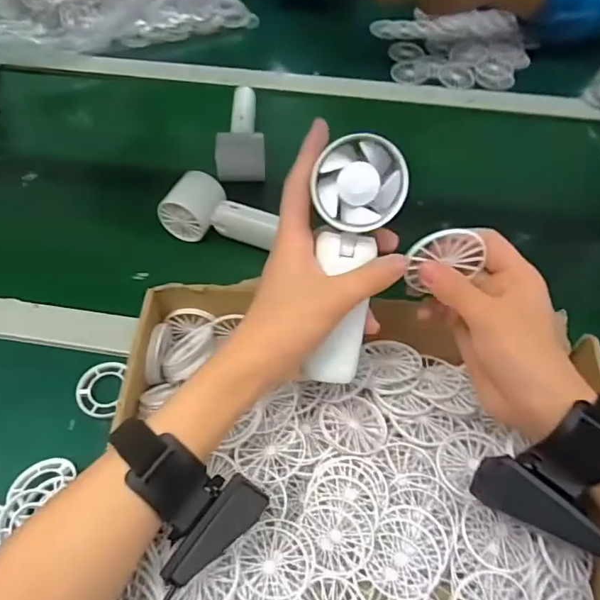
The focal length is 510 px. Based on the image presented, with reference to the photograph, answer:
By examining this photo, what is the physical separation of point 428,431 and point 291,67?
828mm

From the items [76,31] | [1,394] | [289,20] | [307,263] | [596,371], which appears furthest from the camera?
[289,20]

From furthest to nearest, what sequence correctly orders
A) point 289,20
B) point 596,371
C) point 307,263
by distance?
point 289,20, point 596,371, point 307,263

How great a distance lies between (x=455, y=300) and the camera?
12.57 inches

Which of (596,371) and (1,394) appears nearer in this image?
(596,371)

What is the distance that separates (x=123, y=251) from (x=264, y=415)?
646 mm

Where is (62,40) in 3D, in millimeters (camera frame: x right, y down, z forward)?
(-349, -376, 735)

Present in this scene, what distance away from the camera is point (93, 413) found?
0.41 meters

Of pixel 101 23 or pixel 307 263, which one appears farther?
pixel 101 23

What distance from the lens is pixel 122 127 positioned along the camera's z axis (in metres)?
1.02

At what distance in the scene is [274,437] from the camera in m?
0.37

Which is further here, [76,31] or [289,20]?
[289,20]

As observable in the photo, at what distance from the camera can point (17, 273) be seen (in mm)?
792

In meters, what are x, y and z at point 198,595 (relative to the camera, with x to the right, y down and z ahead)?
(-0.065, 0.187, 0.305)

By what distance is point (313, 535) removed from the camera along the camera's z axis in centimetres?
34.4

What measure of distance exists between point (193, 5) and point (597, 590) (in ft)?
2.90

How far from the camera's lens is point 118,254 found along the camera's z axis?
2.998 feet

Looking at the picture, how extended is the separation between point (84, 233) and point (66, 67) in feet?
0.85

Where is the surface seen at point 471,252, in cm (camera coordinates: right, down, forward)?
(10.6, -2.8, 32.8)

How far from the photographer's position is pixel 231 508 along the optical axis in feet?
0.95

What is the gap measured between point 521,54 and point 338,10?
333mm

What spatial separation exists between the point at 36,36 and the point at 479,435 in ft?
2.62

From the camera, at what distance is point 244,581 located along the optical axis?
0.32m
